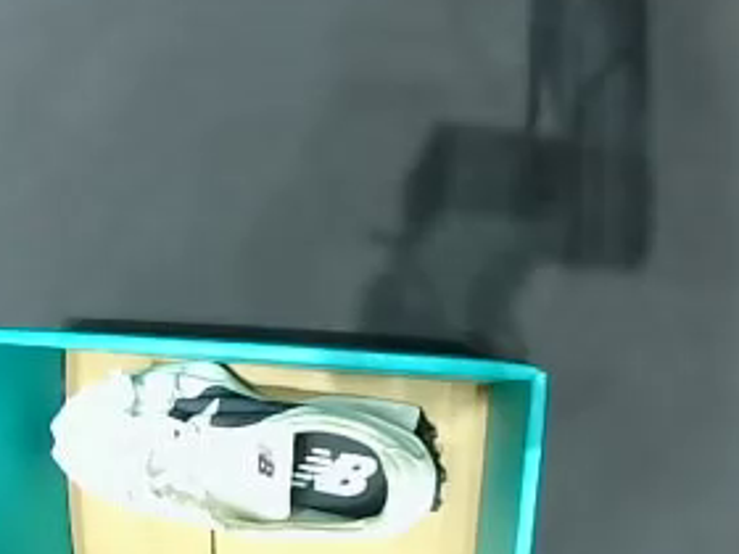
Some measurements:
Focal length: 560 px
Please tell me the depth of pixel (x=373, y=199) as seen from the camera. Measured from the camera, pixel (x=373, y=199) is 43.1 cm away.
If I'm looking through this camera, how far away is pixel (x=96, y=354)? In camera coordinates, pixel (x=96, y=354) has a depth of 42.4 cm.
What's the depth of pixel (x=563, y=288) in this frame? In camera coordinates, pixel (x=563, y=288) has a depth of 41.2 cm.
For pixel (x=19, y=521) and pixel (x=88, y=1), which is farther from the camera? From the camera's viewpoint, the farther of pixel (x=19, y=521) and pixel (x=88, y=1) is pixel (x=88, y=1).
Camera-to-pixel (x=566, y=188) range? The z-distance from the camera to pixel (x=566, y=188) is 42.2 cm.
